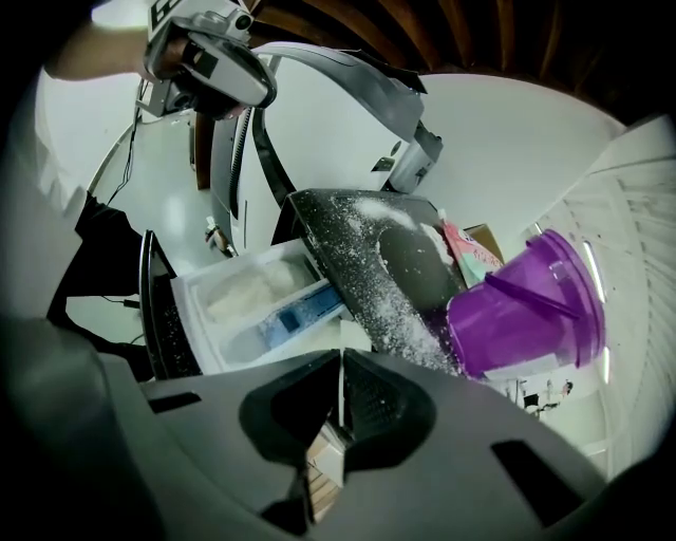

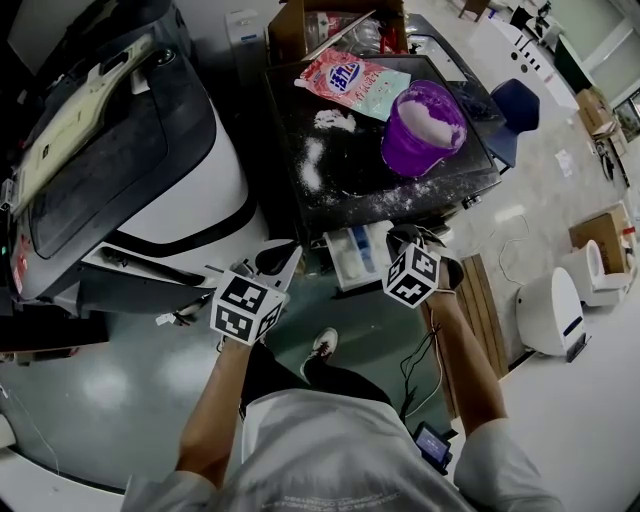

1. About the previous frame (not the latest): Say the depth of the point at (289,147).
Estimated at 31.7cm.
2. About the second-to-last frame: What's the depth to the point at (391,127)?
Depth: 30.5cm.
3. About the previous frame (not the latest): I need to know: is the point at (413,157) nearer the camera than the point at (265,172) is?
Nope.
